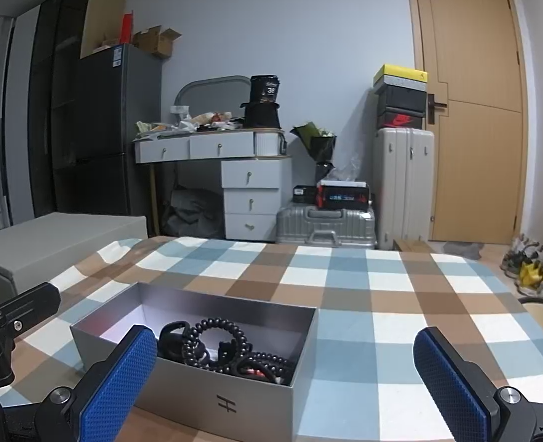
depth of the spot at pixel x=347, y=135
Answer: 1.97 m from the camera.
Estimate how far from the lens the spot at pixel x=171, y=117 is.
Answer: Estimated at 2.19 m.
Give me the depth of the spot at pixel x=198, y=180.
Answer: 2.21 m.
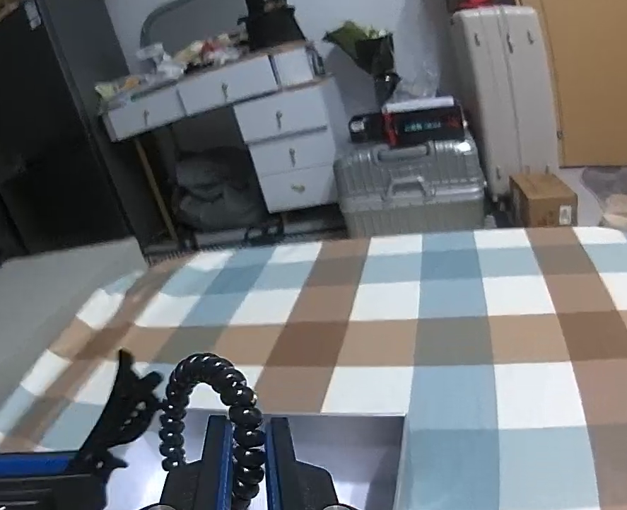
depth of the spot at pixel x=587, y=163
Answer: 1.79 m from the camera.
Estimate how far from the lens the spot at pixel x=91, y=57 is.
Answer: Estimated at 1.74 m.
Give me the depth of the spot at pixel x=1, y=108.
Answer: 1.73 m.
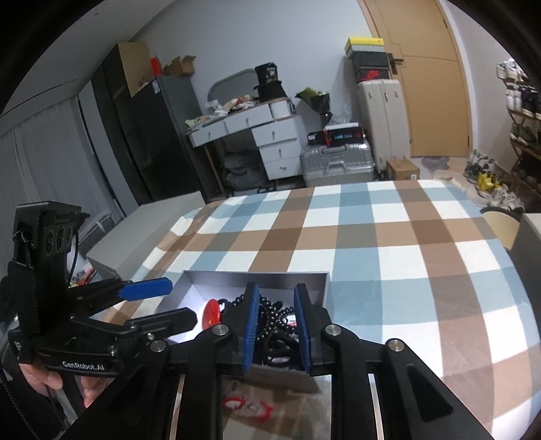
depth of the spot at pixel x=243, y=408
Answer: 0.14 m from the camera.
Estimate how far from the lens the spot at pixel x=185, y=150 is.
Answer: Estimated at 1.69 m.
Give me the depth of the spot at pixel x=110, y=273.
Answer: 0.41 m.
